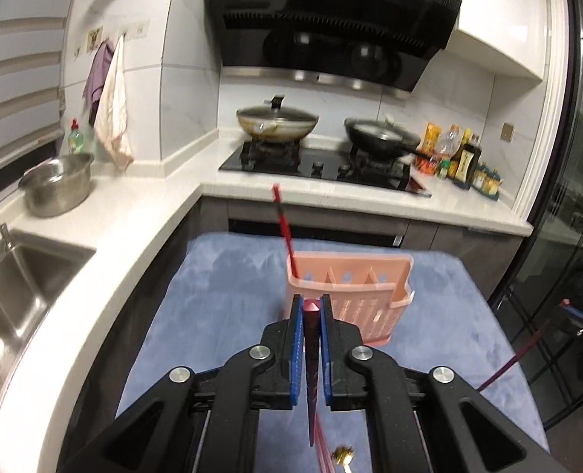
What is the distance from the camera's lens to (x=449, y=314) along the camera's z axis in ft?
1.501

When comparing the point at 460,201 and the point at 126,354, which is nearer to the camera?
the point at 126,354

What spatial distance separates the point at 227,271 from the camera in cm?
51.9

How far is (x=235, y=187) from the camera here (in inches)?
29.70

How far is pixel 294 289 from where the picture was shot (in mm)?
313

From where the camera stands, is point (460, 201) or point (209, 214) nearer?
point (209, 214)

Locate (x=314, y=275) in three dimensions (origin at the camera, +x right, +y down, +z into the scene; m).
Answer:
(0.032, 0.056, 0.373)

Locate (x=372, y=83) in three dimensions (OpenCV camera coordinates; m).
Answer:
(0.356, -0.695, 1.002)

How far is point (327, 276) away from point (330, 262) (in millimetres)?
24

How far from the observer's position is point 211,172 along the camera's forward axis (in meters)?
0.822

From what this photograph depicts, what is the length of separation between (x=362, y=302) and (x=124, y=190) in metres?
0.709

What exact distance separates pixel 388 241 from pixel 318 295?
618 mm

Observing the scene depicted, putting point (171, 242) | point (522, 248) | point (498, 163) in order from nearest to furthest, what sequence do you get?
point (171, 242), point (522, 248), point (498, 163)

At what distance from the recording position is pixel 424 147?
1.181 metres

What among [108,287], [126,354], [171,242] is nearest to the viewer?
[108,287]

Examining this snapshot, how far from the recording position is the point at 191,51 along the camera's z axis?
2.313 ft

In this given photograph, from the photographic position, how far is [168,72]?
61.7cm

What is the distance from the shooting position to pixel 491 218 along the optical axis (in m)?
0.788

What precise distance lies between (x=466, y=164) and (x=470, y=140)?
12.9 centimetres

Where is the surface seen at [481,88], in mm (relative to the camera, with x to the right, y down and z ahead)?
(1026, -823, 984)

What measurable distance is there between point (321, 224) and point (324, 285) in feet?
1.729

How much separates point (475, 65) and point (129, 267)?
1.682m

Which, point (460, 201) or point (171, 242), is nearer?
point (171, 242)
